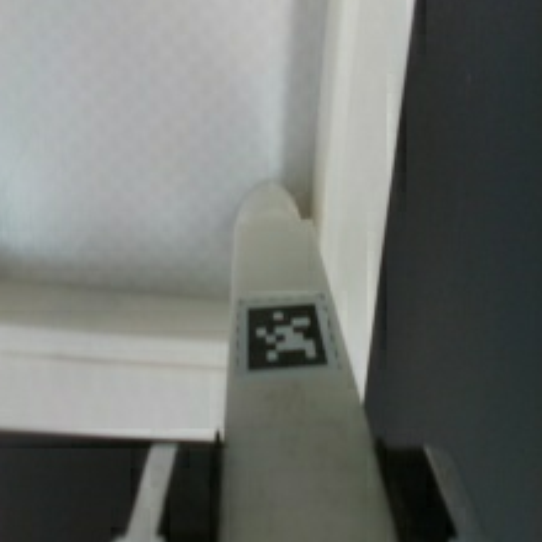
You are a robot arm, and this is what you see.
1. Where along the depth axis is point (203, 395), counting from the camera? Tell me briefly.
About 6.8 inches from the camera.
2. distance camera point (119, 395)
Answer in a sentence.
Its depth is about 6.7 inches.
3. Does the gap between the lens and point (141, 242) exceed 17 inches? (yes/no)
No
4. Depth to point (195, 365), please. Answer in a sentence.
The camera is 6.8 inches from point (195, 365).
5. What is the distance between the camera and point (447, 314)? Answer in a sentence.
It's roughly 8.2 inches from the lens.
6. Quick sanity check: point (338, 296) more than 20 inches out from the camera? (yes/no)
No
